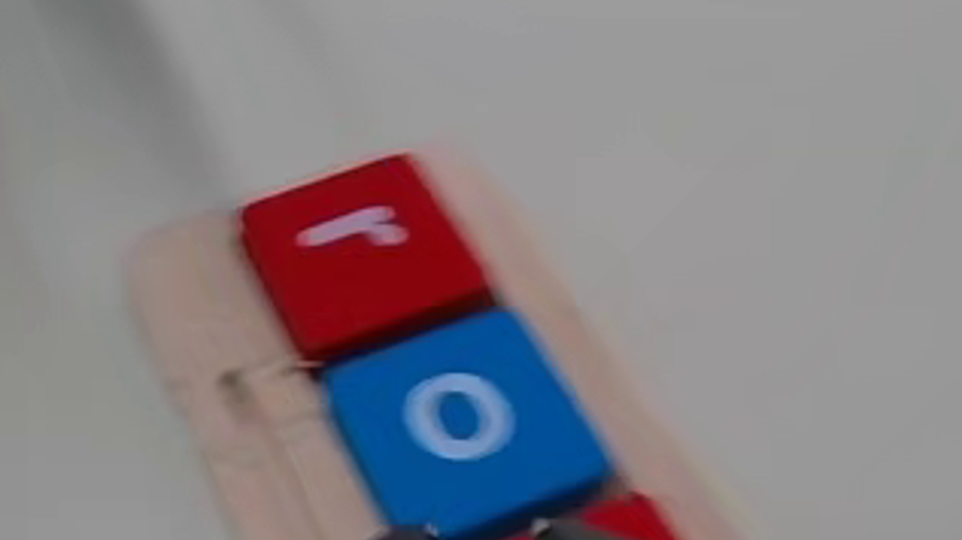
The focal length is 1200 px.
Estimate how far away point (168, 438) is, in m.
0.180
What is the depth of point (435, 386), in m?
0.174
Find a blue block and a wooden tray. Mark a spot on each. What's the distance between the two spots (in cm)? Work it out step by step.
Blue block: at (465, 435), depth ≈ 17.0 cm
Wooden tray: at (283, 474), depth ≈ 17.3 cm
Offset across the image ≈ 2.7 cm
Depth offset = 17.3 − 17.0 = 0.3 cm
Distance = √(offset across the image² + depth offset²) = √(2.7² + 0.3²) = 2.7 cm
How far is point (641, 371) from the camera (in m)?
0.188
